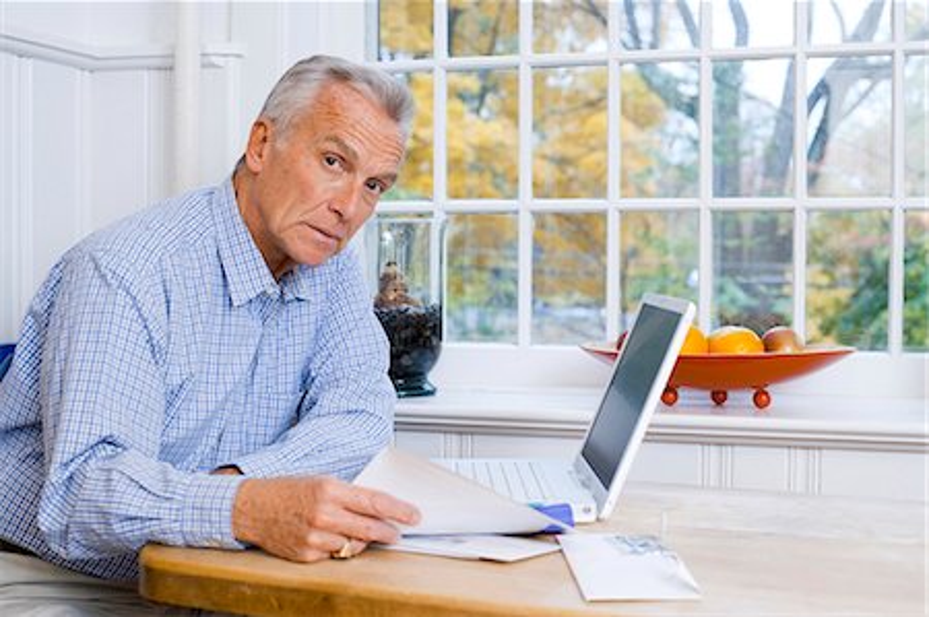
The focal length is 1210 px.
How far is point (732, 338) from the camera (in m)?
2.254
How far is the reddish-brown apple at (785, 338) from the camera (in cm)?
227.0
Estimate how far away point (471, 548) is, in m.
1.457
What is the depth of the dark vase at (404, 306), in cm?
248.6
